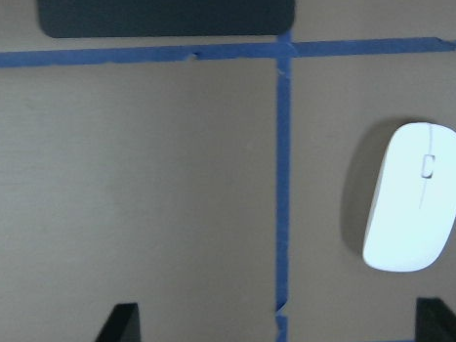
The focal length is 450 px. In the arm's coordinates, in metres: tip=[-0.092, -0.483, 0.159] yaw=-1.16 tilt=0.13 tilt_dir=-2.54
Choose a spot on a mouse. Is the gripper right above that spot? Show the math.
Mouse: at (418, 191)
Where the gripper would land: (252, 176)
Gap right in the image ≈ 0.113 m
Gap up in the image ≈ -0.008 m
Image right, in the arm's axes = (cos(yaw), sin(yaw)) = (cos(-1.16), sin(-1.16)) = (0.399, -0.917)
Image up, in the arm's axes = (-sin(yaw), cos(yaw)) = (0.917, 0.399)
Move = gap right × image right + gap up × image up = 0.113 × (0.399, -0.917) + (-0.008) × (0.917, 0.399) = (0.038, -0.107) m
Goal = tip + move = (-0.092, -0.483) + (0.038, -0.107) = (-0.054, -0.590) m
Length of the move = √(0.038² + (-0.107)²) = 0.114 m
Lined up (within 0.02 m)? 0.114 ≥ 0.02, so no
